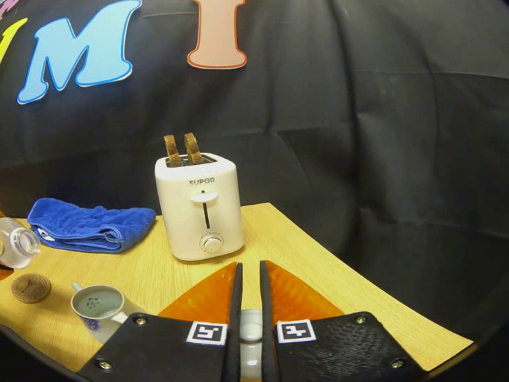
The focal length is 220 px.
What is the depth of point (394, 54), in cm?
36.1
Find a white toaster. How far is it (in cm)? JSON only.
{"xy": [196, 187], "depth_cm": 29.8}
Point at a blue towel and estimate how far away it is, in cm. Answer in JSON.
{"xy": [74, 228], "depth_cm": 35.0}
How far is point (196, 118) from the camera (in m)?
0.523
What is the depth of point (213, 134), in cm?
54.9
